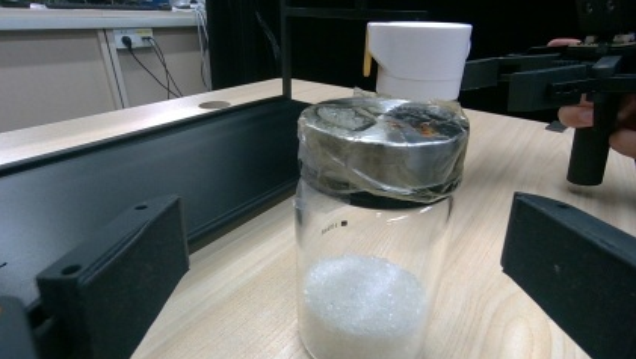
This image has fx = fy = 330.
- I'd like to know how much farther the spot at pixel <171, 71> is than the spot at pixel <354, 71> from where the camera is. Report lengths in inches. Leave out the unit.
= 15.1
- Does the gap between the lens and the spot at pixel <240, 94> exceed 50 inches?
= nope
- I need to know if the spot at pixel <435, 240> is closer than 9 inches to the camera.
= yep
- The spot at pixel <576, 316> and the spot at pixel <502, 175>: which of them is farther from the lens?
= spot at pixel <502, 175>
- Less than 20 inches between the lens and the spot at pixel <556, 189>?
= yep
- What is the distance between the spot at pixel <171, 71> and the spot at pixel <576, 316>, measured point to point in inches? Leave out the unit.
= 74.8
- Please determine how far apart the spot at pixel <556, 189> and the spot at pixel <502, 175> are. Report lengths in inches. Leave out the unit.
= 1.7
